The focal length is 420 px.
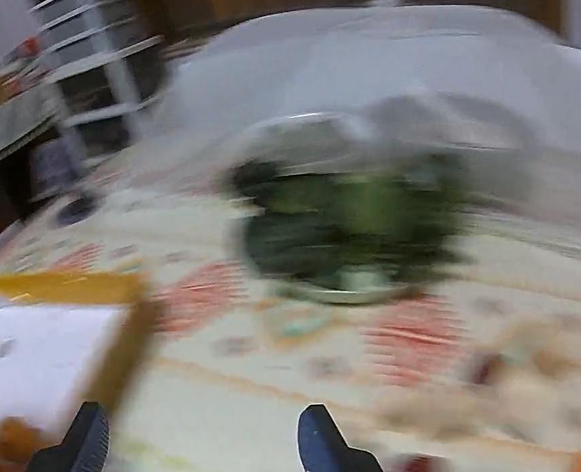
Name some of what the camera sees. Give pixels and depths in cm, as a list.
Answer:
- tray (60, 284): 33.2 cm

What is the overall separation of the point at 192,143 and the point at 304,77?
16.4 cm

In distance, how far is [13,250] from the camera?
0.475 meters

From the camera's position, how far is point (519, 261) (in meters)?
0.331

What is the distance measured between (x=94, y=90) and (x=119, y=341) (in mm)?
1377

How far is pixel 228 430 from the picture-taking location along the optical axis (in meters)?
0.233

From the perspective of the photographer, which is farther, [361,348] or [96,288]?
[96,288]

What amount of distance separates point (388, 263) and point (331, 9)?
0.323m

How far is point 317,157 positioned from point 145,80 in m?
1.135

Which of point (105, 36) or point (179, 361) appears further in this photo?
point (105, 36)

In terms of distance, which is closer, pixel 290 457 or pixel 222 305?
pixel 290 457

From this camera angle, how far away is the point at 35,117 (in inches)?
52.31

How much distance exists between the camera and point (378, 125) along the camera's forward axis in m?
0.409

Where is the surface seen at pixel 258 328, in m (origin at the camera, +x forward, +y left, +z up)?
(0.304, 0.023, -0.069)

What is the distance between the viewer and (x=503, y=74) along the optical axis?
0.376 meters

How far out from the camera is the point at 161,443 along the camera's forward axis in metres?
0.228

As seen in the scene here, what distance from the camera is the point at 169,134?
50.4cm

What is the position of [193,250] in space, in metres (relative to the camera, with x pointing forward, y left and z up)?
(0.402, 0.096, -0.014)
